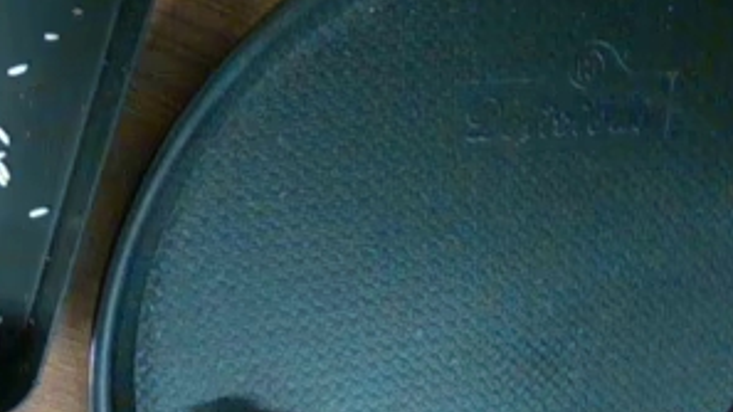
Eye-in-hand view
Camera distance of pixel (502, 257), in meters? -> 0.322 meters
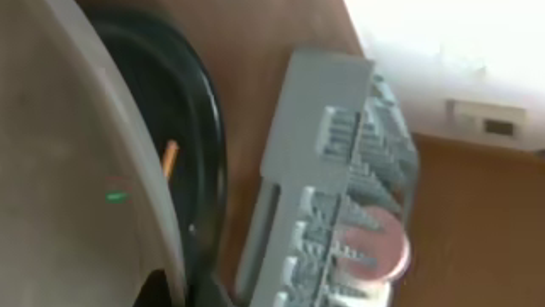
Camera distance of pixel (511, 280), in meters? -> 1.194 meters
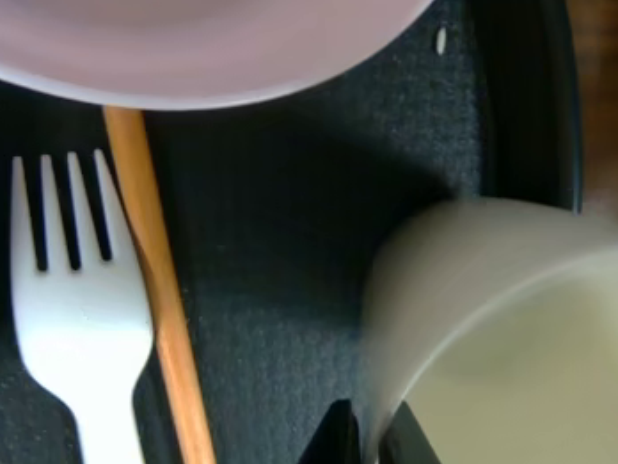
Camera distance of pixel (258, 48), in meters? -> 0.100 meters
